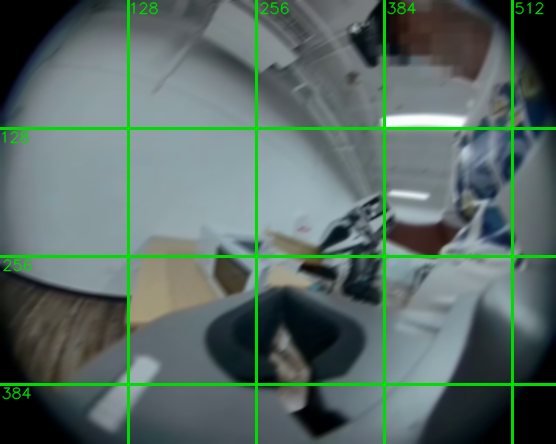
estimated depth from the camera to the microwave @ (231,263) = 0.44 meters.
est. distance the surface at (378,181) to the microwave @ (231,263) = 5.74 meters.
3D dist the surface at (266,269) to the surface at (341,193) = 3.73 meters.
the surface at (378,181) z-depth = 4.22 meters.
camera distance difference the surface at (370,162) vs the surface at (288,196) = 1.48 meters.
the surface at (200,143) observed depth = 1.07 meters.
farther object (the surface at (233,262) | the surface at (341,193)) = The surface at (341,193).
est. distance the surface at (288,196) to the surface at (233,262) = 1.70 meters.
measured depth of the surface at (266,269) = 0.34 meters.
